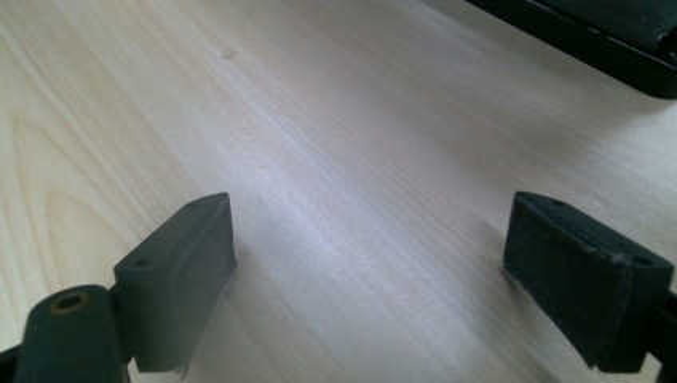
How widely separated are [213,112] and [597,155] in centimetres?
13.8

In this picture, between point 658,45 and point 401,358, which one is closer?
point 401,358

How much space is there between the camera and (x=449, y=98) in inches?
5.19

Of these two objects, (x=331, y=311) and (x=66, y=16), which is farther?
(x=66, y=16)

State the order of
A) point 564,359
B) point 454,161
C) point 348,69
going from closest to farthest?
point 564,359
point 454,161
point 348,69

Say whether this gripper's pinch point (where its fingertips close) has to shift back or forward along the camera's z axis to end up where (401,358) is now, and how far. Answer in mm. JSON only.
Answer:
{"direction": "back", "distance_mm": 22}

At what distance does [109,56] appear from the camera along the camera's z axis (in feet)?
0.48

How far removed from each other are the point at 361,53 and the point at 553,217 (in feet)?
0.33

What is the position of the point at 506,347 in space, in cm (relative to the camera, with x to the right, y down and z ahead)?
(4.4, 4.1, 9.1)

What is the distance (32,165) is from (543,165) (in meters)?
0.18

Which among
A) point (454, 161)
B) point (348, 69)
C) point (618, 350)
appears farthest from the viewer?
point (348, 69)

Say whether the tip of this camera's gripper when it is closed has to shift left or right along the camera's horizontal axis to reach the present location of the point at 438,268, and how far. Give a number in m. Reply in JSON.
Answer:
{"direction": "right", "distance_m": 0.020}

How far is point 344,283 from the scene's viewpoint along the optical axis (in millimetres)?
99

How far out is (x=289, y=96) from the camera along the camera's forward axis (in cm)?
13.4

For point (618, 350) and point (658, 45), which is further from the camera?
point (658, 45)

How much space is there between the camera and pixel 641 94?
5.16 inches

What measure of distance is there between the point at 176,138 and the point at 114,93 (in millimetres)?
38

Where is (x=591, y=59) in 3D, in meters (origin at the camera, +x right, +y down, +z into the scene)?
(0.101, -0.052, 0.137)

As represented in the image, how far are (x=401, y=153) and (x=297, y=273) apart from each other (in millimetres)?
54

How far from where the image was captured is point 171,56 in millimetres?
146

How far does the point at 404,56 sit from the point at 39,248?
14.5 centimetres

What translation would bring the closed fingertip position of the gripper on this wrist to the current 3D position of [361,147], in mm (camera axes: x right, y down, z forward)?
(-1, -22, 9)

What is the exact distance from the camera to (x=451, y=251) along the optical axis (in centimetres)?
10.3

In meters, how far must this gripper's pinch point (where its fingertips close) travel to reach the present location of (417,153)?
0.03

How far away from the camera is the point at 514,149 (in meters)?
0.12

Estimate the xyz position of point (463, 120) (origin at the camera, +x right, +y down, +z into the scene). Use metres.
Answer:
(0.046, -0.026, 0.127)

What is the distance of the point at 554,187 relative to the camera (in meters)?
0.11
